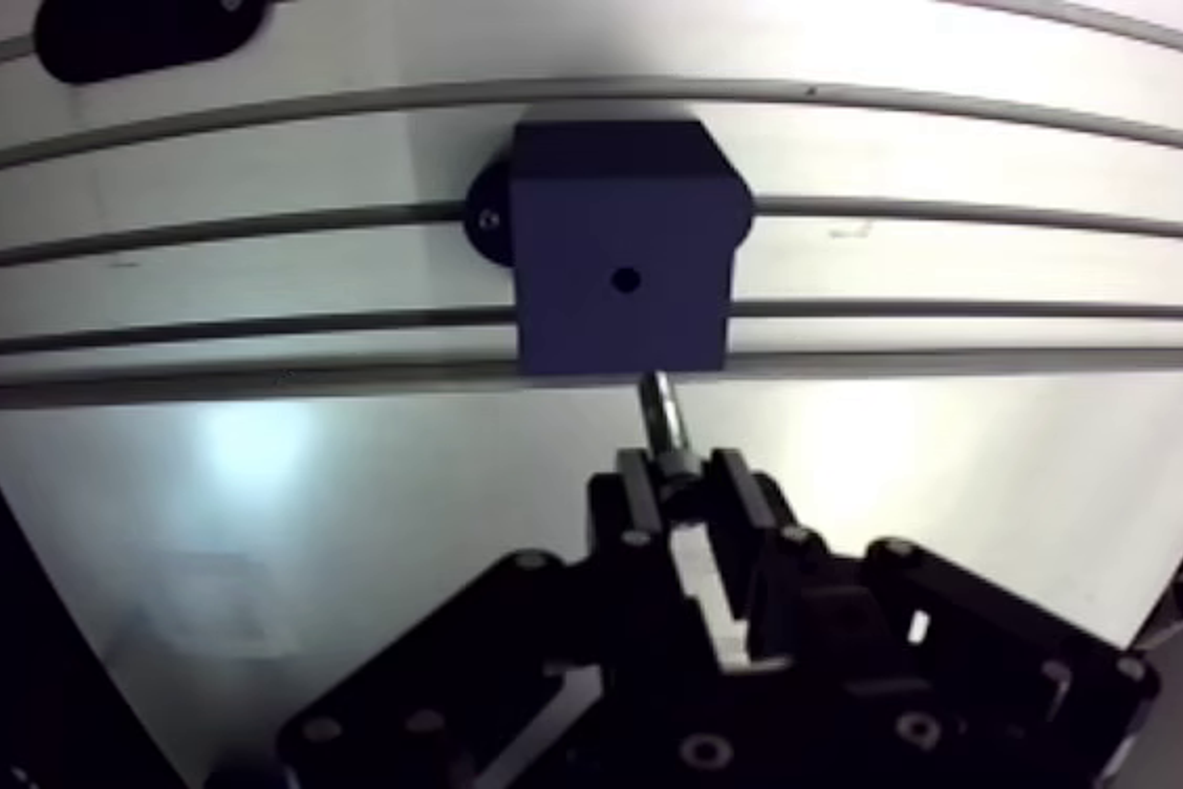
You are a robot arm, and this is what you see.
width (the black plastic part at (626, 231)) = 75 millimetres
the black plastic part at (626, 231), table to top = 69 millimetres
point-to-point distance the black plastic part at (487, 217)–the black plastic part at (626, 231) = 78 millimetres
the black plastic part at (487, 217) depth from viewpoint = 315 millimetres
